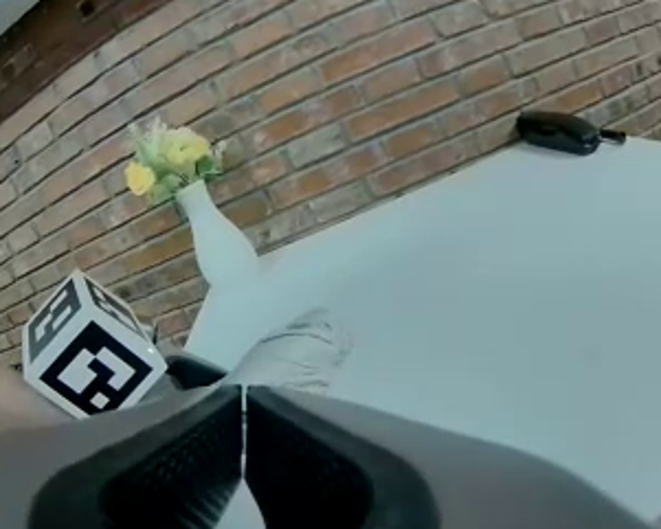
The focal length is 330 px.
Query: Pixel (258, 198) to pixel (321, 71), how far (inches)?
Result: 11 inches
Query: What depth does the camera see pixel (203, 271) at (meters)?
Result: 0.55 meters
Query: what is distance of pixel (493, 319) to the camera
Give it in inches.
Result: 12 inches
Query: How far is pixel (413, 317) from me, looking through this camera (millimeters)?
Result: 360 millimeters
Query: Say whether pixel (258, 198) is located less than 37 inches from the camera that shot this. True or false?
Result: True
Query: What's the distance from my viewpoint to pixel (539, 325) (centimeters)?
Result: 28 centimeters
